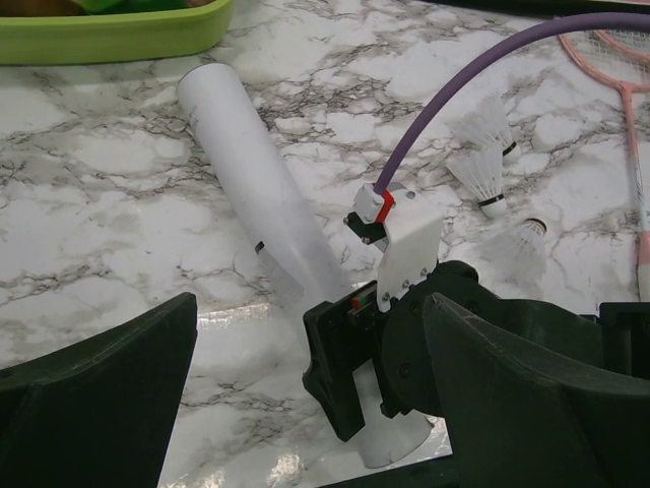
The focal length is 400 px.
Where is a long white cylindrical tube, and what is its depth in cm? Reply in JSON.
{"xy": [276, 218], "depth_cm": 35.2}
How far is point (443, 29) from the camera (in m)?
0.52
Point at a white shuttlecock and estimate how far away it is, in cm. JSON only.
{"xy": [479, 172], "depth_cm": 42.5}
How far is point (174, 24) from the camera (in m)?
0.40
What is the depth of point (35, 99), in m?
0.41
